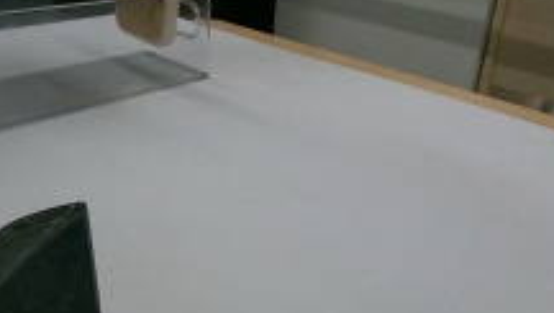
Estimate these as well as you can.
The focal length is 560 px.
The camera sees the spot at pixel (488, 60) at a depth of 1511 millimetres.
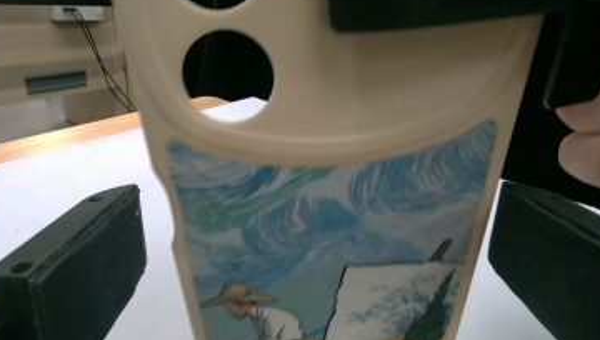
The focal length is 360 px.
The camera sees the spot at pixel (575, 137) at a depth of 105 millimetres.
